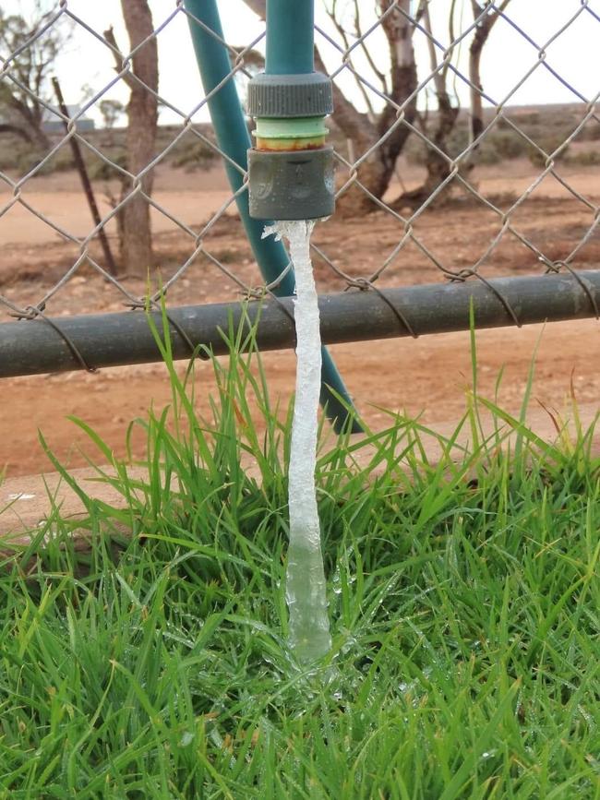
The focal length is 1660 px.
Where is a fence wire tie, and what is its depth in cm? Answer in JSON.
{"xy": [64, 336], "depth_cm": 83.6}
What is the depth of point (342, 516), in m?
0.805
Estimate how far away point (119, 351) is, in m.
0.846
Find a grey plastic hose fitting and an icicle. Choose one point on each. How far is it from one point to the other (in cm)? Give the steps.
Grey plastic hose fitting: at (291, 161), depth: about 67.8 cm
Icicle: at (306, 464), depth: about 71.6 cm
Offset in the image plane: about 12.6 cm
Depth offset = 71.6 - 67.8 = 3.8 cm
Total distance = sqrt(offset in the image plane^2 + depth offset^2) = sqrt(12.6^2 + 3.8^2) = 13.2 cm
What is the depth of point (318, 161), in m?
0.681
